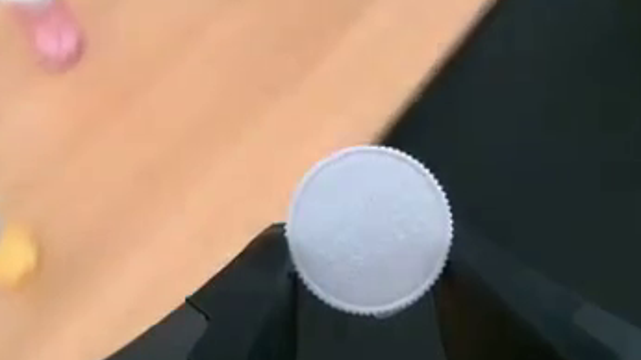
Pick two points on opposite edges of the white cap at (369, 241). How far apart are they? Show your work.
Physical span ≈ 2.7 cm
Edges: (369, 147), (369, 314)
Span in pixels = 314 − 147 = 167 px
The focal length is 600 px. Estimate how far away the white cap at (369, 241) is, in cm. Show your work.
Depth = focal length × physical span ÷ span in pixels = 600 × 2.7 ÷ 167 = 9.7 cm
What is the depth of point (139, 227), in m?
0.275
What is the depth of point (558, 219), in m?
0.460
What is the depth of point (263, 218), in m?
0.284
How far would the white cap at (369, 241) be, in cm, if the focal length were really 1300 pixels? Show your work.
Depth = focal length × physical span ÷ span in pixels = 1300 × 2.7 ÷ 167 = 21.0 cm
